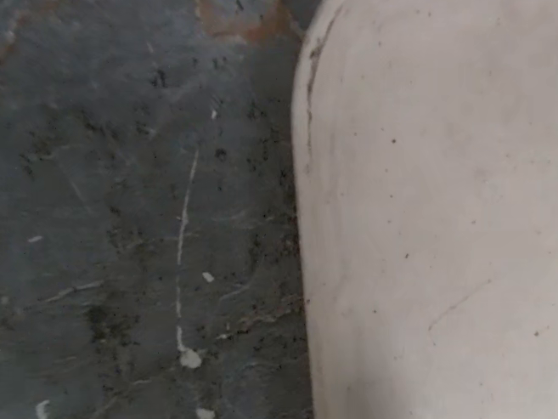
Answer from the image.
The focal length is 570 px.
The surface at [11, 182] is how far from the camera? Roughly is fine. The depth is 4 in.
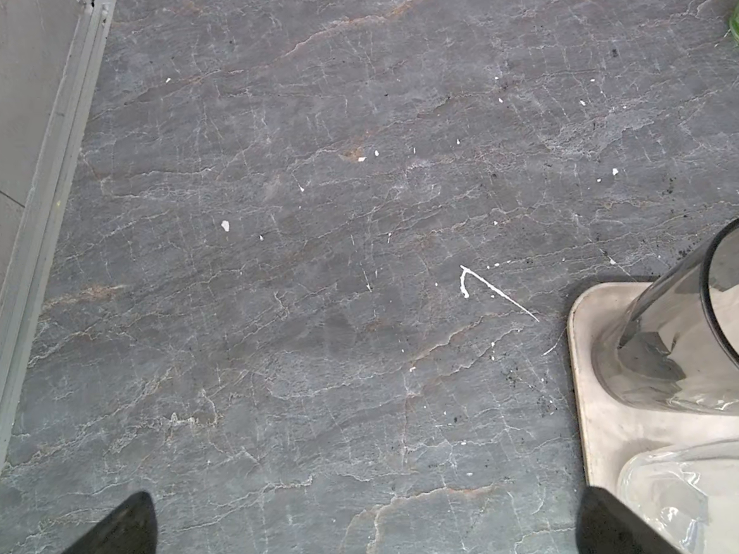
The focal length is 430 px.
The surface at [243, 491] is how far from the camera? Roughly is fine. The depth is 12 in.
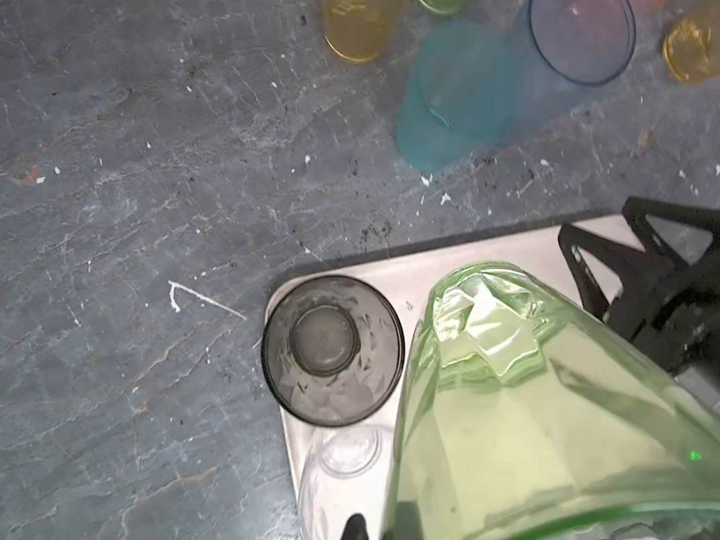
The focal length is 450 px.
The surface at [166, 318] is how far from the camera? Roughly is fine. The depth is 15 in.
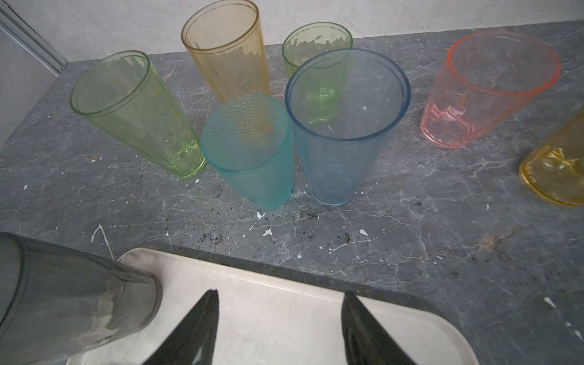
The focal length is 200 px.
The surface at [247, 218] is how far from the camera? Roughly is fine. The depth is 10 in.
